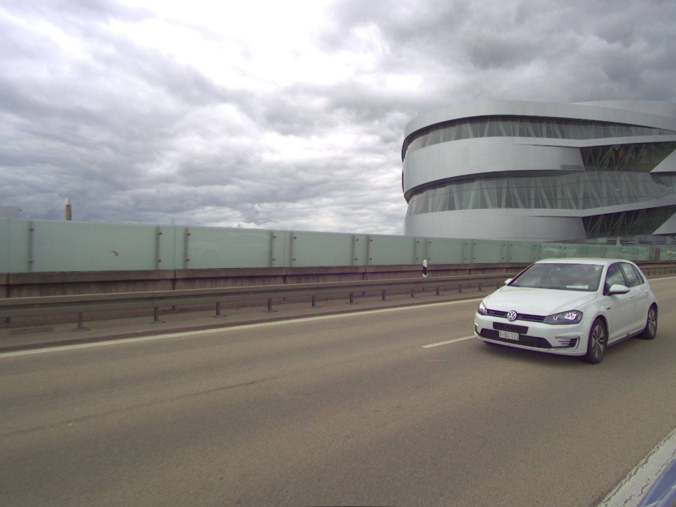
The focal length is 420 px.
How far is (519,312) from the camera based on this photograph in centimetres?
603

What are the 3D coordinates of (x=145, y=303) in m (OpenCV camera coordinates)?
(-3.78, 0.95, 8.38)

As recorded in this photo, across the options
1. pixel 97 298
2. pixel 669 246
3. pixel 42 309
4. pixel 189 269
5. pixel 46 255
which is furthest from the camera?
pixel 669 246

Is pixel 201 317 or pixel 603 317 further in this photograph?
pixel 201 317

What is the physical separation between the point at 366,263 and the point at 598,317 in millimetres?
8428

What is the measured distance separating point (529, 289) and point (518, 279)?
96 cm

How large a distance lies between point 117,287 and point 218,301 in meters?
2.30

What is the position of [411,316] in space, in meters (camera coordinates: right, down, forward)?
(1.71, 1.40, 9.65)

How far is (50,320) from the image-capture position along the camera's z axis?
8.54 m

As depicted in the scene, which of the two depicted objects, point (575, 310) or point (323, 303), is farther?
point (323, 303)

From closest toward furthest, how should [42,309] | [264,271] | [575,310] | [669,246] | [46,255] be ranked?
[575,310] → [42,309] → [46,255] → [264,271] → [669,246]

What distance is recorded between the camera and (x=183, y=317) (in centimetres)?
920

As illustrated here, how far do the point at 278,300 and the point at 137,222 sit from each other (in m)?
4.07

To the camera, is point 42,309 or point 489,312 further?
point 42,309

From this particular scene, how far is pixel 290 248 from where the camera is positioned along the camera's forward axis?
39.1 ft

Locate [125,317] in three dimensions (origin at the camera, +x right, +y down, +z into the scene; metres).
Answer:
(-4.55, 1.31, 9.17)

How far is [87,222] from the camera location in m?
8.87

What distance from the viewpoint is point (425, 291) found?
15.0 metres

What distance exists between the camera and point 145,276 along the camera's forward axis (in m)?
9.54

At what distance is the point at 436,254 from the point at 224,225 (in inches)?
337

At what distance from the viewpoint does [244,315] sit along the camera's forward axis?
367 inches

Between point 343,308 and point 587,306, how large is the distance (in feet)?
20.1

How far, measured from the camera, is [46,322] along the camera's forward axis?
334 inches
